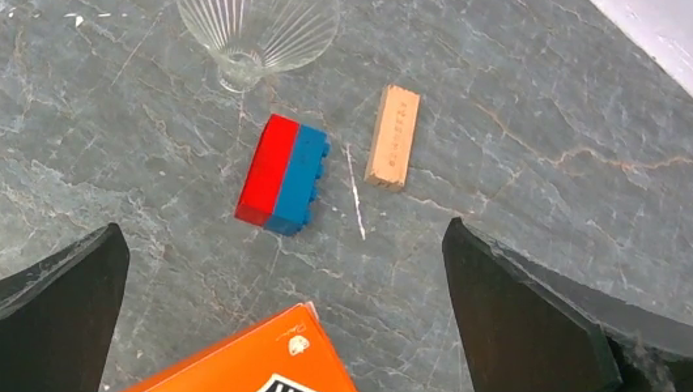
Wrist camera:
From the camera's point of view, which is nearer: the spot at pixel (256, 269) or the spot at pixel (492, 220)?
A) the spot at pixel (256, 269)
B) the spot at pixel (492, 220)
A
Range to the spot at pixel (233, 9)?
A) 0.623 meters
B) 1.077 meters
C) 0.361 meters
C
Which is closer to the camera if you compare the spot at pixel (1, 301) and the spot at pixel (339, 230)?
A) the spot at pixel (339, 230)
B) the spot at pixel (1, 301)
B
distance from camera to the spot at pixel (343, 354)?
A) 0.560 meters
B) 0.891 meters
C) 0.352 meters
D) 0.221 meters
C
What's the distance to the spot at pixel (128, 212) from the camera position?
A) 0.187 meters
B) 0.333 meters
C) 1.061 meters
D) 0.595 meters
B
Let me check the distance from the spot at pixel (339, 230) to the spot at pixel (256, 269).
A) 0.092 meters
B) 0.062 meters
B
